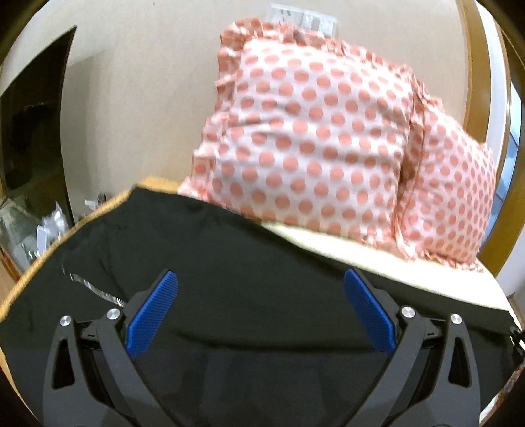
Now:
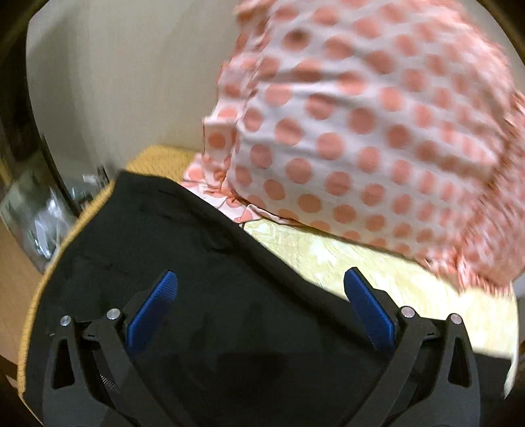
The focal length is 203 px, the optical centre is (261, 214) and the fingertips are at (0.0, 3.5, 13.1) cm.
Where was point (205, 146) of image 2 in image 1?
[192, 171]
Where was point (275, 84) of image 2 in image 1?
[237, 129]
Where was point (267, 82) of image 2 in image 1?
[233, 128]
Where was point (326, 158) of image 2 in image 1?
[273, 169]
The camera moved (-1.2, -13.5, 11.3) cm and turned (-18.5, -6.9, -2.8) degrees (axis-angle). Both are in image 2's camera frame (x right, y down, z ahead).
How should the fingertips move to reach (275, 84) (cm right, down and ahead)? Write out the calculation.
In image 1: (237, 129)
Lens distortion: too large to triangulate
Estimated depth ≈ 17.7 cm
Right of the camera ≈ 1.5 cm
Down from the camera ≈ -13.3 cm
From the fingertips = (right, down, depth) - fingertips = (1.5, -13.3, 17.7) - (0.0, 3.5, 13.1) = (1.5, -16.8, 4.6) cm
Would the fingertips close on that exact spot? no
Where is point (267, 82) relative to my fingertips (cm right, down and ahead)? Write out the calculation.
In image 1: (233, 128)
Lens distortion: too large to triangulate
Estimated depth ≈ 18.1 cm
Right of the camera ≈ 0.6 cm
Down from the camera ≈ -13.9 cm
From the fingertips = (right, down, depth) - fingertips = (0.6, -13.9, 18.1) - (0.0, 3.5, 13.1) = (0.6, -17.4, 5.0) cm
Would the fingertips close on that exact spot? no
